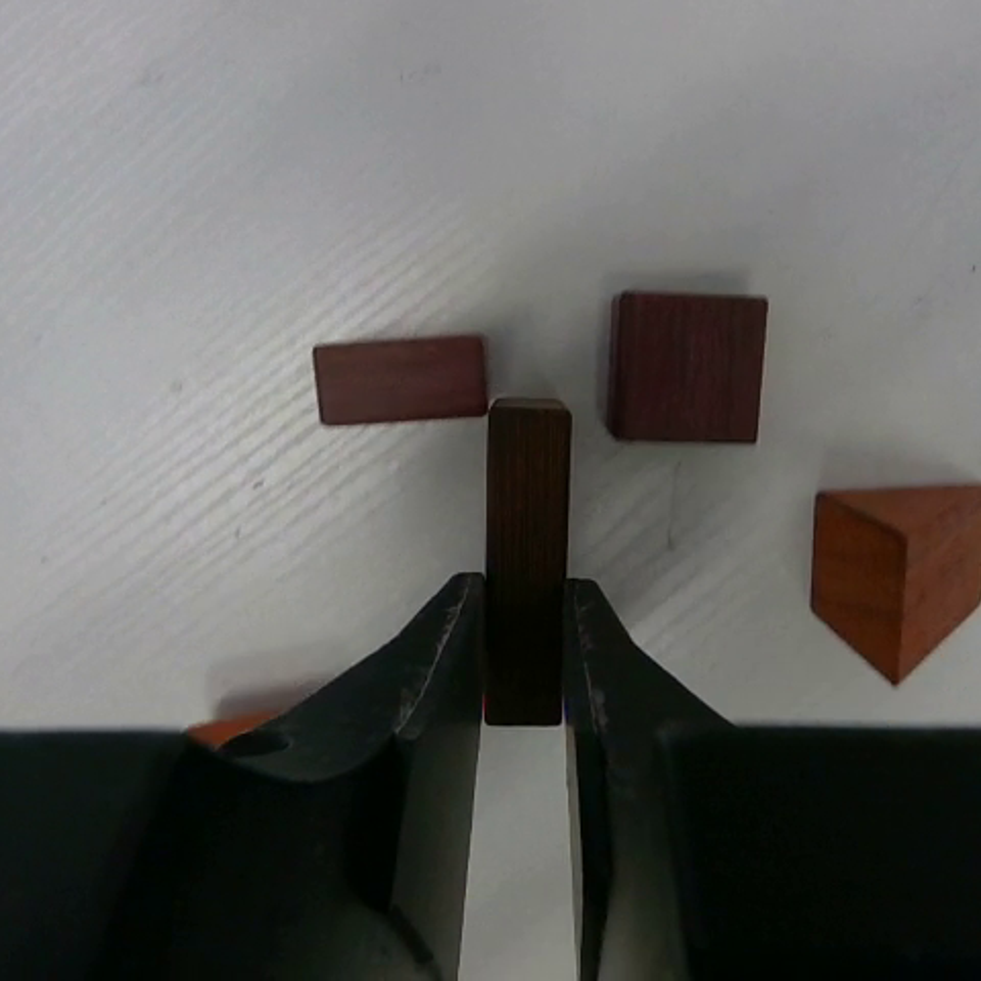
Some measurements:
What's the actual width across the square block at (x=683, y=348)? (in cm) ~3.0 centimetres
